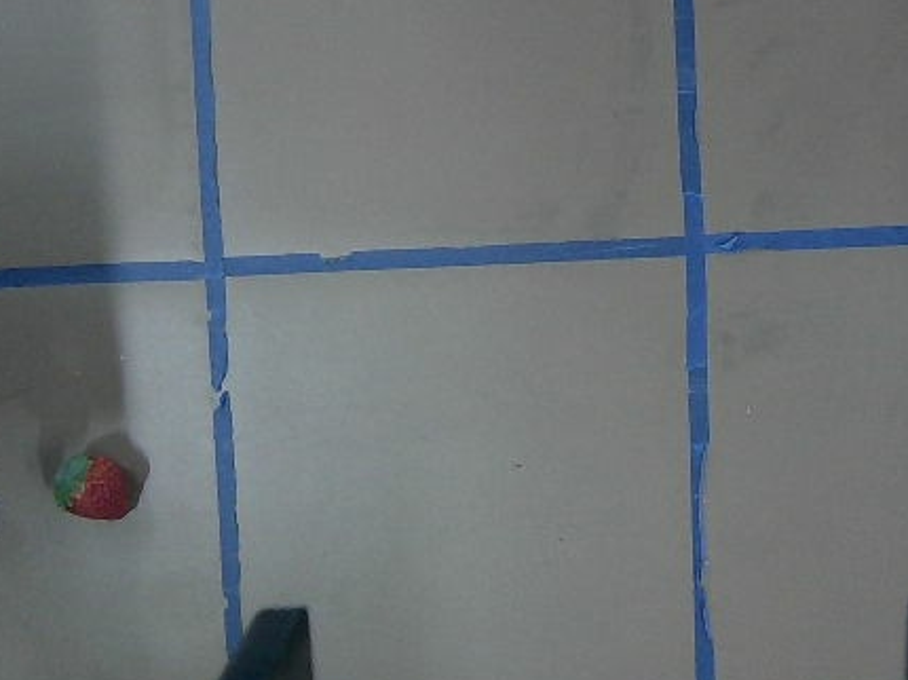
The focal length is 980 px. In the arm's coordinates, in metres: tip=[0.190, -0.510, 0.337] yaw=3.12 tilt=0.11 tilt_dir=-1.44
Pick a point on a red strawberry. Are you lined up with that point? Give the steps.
Red strawberry: pixel (96, 490)
Where the gripper would land: (573, 393)
Offset right in the image ≈ -0.232 m
Offset up in the image ≈ -0.041 m
Image right, in the arm's axes = (cos(yaw), sin(yaw)) = (cos(3.12), sin(3.12)) = (-1.000, 0.022)
Image up, in the arm's axes = (-sin(yaw), cos(yaw)) = (-0.022, -1.000)
Move = offset right × image right + offset up × image up = -0.232 × (-1.000, 0.022) + (-0.041) × (-0.022, -1.000) = (0.233, 0.036) m
Target = tip + move = (0.190, -0.510) + (0.233, 0.036) = (0.423, -0.474) m
Length of the move = √(0.233² + 0.036²) = 0.236 m
Lined up (within 0.02 m)? 0.236 ≥ 0.02, so no
